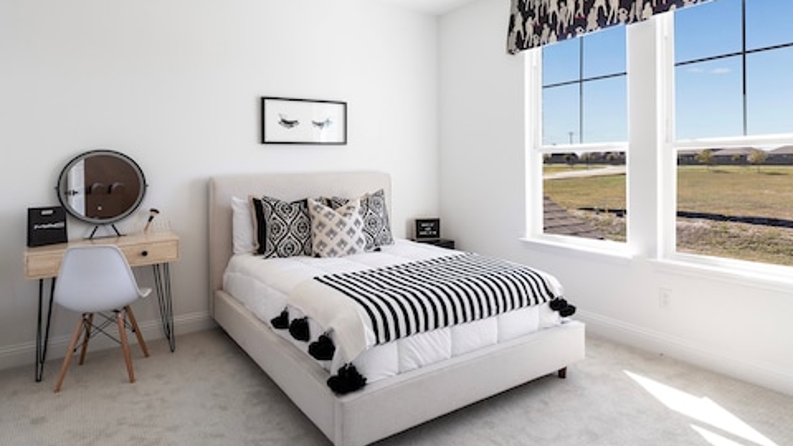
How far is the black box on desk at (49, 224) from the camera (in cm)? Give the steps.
Edges: (47, 206), (47, 245)
Physical size ~ 24.4 cm
Size in pixels = 245 - 206 = 39 px
Focal length ~ 480 px
Depth = focal length * physical size / size in pixels = 480 * 24.4 / 39 = 300.3 cm
